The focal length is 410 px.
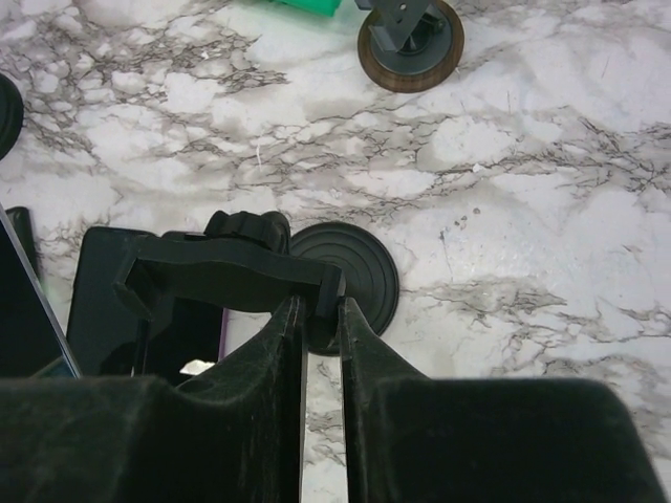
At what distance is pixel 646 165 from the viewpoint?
0.329 m

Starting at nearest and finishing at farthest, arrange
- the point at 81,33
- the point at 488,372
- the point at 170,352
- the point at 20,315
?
the point at 20,315
the point at 488,372
the point at 170,352
the point at 81,33

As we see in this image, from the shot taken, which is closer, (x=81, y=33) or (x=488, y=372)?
(x=488, y=372)

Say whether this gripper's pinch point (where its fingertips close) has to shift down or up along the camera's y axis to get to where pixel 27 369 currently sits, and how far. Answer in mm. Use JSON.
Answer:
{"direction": "down", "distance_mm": 43}

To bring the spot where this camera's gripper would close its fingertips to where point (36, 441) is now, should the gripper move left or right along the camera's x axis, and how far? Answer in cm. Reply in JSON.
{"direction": "left", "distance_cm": 1.8}

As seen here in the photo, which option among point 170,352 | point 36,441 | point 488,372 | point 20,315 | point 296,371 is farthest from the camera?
point 170,352

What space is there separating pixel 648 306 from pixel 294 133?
32.6cm

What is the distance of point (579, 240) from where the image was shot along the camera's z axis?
330 millimetres

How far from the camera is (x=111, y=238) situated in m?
0.376

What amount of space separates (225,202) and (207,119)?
0.277ft

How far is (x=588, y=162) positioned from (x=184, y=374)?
0.386 metres

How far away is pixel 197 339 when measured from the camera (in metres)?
0.357

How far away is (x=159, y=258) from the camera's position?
0.142 m

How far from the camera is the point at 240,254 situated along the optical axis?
0.138 metres

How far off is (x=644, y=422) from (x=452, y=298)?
169mm

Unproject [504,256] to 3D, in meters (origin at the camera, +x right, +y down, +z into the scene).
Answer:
(0.136, 0.001, 0.337)

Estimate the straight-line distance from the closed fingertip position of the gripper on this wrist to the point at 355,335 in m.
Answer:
0.047

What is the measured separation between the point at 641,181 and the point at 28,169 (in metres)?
0.566

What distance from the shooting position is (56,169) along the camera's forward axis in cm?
40.8

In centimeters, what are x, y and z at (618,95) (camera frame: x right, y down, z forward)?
(23.3, -13.2, 33.8)

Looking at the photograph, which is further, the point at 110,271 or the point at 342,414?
the point at 110,271

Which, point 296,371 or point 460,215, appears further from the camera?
point 460,215

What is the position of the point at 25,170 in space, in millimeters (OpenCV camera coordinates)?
(-318, -86, 413)

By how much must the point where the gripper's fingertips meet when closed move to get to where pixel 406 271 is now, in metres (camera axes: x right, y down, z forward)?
(0.063, -0.005, 0.198)

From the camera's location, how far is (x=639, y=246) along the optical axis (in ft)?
1.059

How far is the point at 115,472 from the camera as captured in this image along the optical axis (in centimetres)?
3.1

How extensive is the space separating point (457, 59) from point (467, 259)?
0.576 ft
